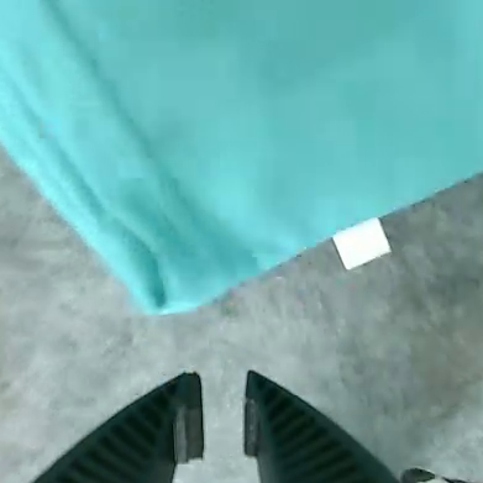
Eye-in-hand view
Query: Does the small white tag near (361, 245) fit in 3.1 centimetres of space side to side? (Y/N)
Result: Y.
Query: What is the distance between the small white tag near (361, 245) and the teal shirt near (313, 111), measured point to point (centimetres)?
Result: 4.4 centimetres.
